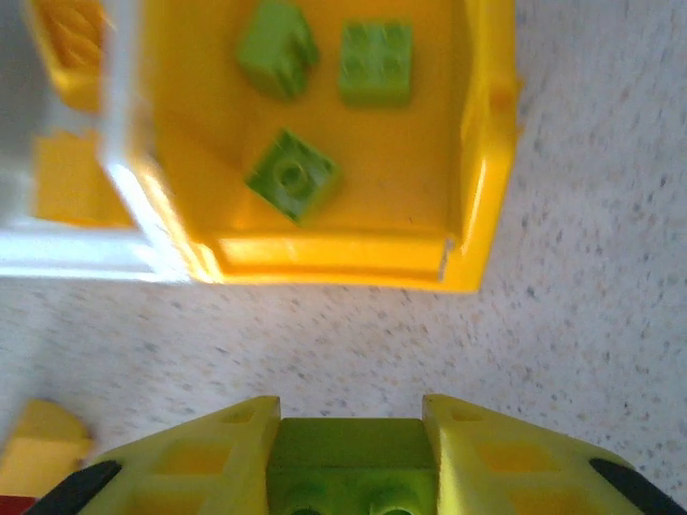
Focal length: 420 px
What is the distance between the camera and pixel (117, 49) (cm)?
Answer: 14.0cm.
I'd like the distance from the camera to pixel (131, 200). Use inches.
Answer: 5.9in.
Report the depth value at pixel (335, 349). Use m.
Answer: 0.202m.
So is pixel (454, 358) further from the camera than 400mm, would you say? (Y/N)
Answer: N.
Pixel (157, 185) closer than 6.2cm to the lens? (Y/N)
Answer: N.
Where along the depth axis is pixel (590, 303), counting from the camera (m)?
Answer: 0.185m.
